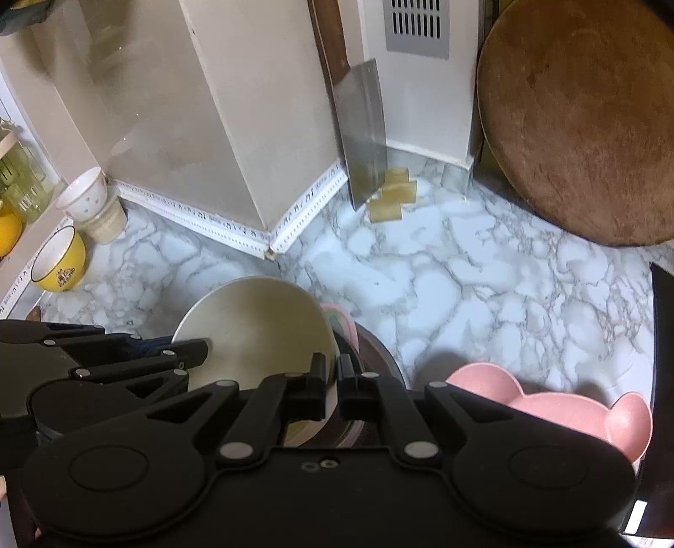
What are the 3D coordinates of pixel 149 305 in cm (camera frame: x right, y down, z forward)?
(-25.8, 2.7, 38.8)

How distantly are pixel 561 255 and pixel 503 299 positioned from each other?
13.2 cm

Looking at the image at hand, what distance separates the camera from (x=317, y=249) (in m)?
0.396

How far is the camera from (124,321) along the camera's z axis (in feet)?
1.242

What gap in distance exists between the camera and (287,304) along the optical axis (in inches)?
7.35

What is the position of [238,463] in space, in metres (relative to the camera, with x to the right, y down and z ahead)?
(-0.018, 0.034, 0.051)

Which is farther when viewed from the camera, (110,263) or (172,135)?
(110,263)

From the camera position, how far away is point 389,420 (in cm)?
7.1

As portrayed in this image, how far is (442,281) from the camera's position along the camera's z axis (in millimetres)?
350

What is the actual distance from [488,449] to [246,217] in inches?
12.31

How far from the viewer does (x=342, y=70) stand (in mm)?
275

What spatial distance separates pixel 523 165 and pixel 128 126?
20.00 inches

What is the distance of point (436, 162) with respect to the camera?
40.2cm

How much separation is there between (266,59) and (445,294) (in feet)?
0.996

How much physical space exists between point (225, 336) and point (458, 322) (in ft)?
0.791

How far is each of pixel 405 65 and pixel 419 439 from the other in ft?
1.335

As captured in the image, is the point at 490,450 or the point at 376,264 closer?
the point at 490,450

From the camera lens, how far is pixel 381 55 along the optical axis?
315mm

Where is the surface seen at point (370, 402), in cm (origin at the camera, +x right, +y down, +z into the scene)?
(1.2, 3.7, 9.5)

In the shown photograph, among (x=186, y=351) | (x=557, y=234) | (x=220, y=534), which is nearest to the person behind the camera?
(x=220, y=534)

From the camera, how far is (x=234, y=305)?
194mm

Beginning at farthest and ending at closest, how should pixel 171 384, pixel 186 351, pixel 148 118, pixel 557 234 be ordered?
1. pixel 557 234
2. pixel 148 118
3. pixel 186 351
4. pixel 171 384

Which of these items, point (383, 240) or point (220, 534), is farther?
point (383, 240)
